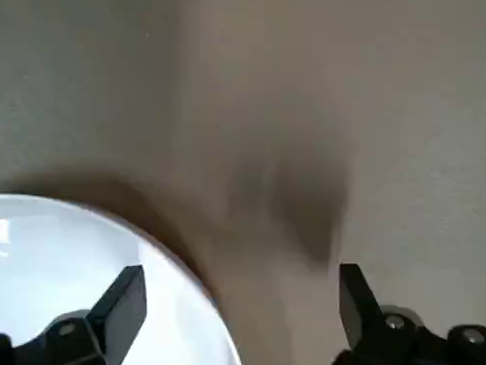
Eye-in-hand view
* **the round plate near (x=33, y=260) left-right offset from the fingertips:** 97 mm to the left
